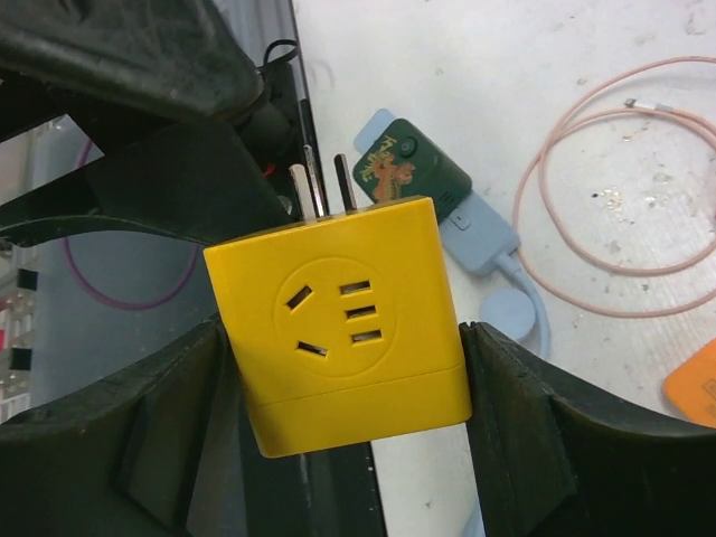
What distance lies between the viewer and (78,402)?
0.268ft

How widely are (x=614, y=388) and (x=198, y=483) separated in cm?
28.6

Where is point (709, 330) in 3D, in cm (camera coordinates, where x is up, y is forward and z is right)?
(-3.8, 29.0, 21.4)

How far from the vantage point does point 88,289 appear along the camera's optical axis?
25.17 inches

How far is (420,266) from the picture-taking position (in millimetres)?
118

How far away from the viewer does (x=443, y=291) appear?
0.391ft

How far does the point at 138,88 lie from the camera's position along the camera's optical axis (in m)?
0.09

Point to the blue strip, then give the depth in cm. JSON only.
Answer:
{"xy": [479, 241], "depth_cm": 35.1}

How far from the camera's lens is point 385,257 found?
0.386 feet

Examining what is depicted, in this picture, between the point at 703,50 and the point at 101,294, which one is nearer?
the point at 703,50

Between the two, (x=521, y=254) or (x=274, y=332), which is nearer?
(x=274, y=332)

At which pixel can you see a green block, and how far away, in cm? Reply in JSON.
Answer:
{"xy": [412, 168], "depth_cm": 32.6}

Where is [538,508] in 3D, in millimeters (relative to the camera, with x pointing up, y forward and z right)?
(-40, 80, 30)

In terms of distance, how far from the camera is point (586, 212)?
13.55 inches

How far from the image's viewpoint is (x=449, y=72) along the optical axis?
0.44 meters

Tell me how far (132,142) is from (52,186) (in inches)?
1.39

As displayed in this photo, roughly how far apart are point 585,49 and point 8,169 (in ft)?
3.17

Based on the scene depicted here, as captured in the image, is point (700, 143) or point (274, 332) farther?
point (700, 143)
